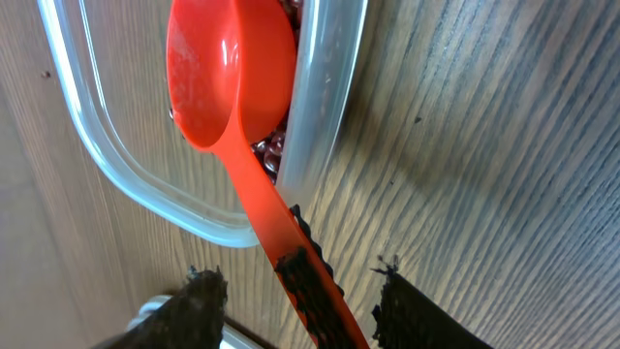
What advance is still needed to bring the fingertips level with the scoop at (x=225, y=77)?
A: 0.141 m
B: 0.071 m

B

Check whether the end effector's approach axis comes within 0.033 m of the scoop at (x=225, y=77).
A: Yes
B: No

B

